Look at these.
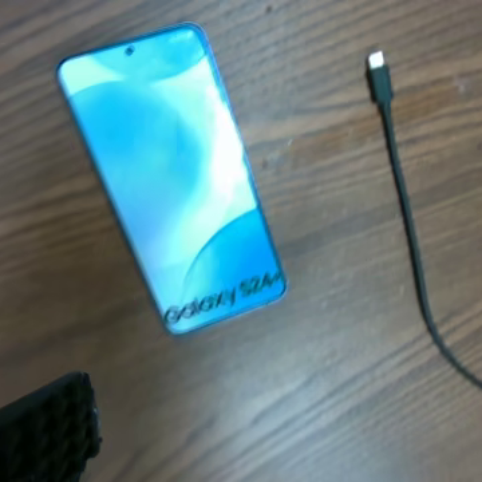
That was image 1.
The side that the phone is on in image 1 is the left.
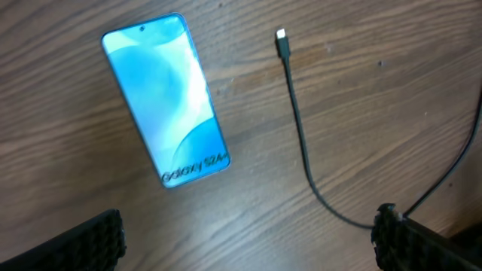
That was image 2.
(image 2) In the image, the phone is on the left.
